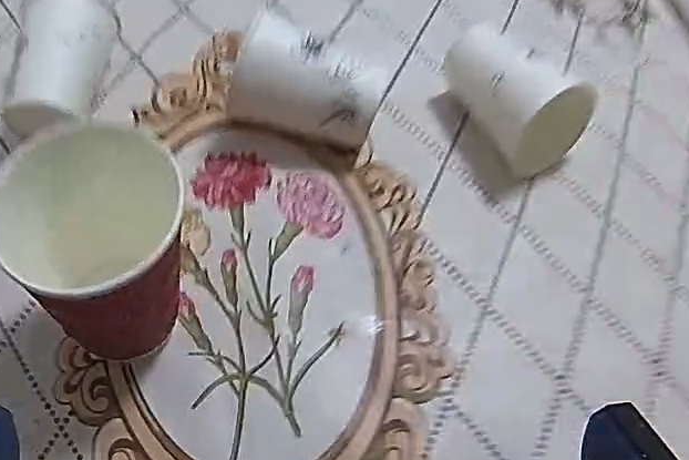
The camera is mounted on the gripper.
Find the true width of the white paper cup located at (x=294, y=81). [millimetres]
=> 60 millimeters
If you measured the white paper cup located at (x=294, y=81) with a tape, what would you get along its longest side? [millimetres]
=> 90 millimeters
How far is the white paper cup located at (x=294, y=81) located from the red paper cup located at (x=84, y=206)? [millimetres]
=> 158 millimeters
